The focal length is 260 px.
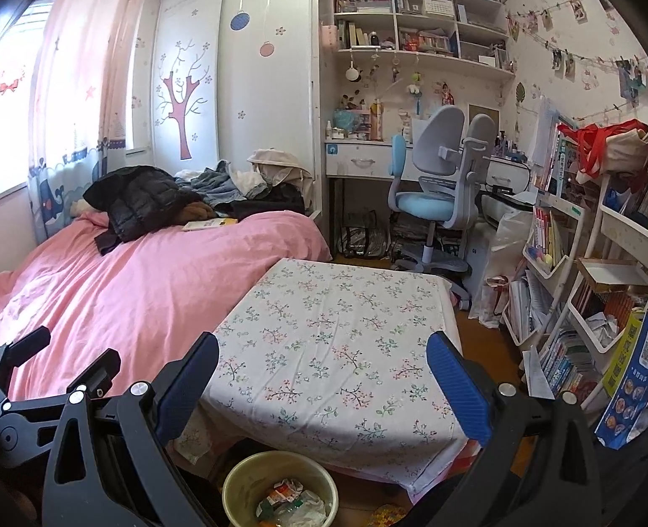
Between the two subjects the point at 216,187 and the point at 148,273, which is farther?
the point at 216,187

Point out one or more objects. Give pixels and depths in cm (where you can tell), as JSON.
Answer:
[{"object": "counter", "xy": [335, 345], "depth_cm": 47.6}, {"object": "blue-and-grey desk chair", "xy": [440, 189], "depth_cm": 97.1}, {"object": "trash", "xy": [291, 507]}]

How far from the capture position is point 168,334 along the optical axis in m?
0.43

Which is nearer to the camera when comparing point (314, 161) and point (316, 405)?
point (316, 405)

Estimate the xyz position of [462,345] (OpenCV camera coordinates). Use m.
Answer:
(0.630, 0.372, 1.022)

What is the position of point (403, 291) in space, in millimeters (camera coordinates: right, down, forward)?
(203, 71, 641)

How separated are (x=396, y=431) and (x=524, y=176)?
1.50 m

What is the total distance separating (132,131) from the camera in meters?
1.27

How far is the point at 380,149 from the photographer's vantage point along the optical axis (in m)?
1.26

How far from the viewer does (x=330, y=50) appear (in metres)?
1.08

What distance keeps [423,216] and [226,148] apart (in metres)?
1.20

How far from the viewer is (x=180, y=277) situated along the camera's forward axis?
1.920 feet

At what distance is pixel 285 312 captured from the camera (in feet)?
1.87

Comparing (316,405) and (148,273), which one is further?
(148,273)

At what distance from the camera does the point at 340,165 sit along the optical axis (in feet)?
4.45

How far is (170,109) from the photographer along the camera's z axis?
1.31 metres

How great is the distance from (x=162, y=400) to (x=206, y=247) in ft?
2.48

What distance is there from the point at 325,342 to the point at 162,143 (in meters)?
1.80
